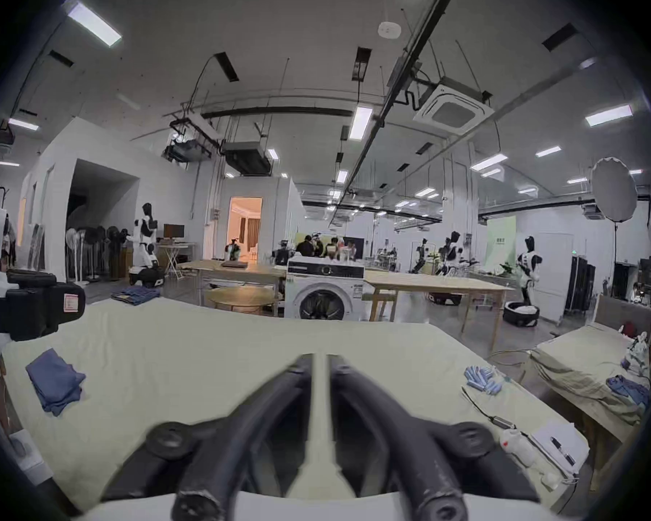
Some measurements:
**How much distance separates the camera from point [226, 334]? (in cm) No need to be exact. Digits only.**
77

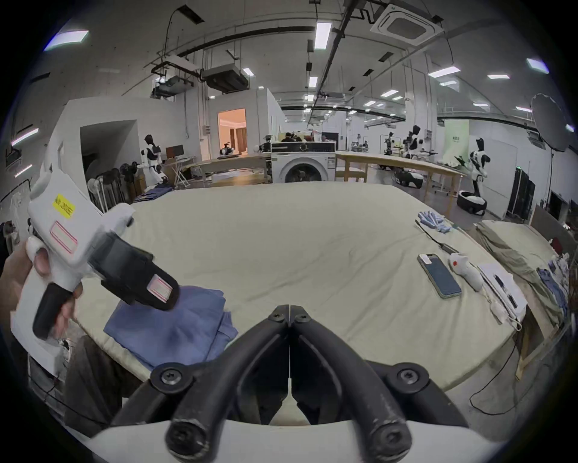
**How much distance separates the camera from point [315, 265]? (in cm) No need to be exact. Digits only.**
36

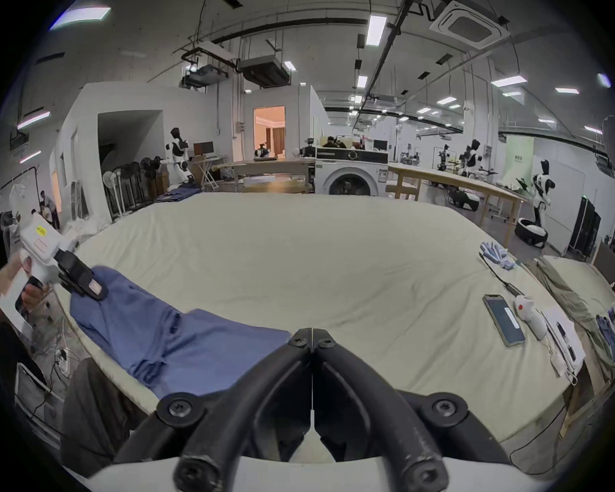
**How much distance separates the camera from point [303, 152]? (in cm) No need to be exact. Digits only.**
267

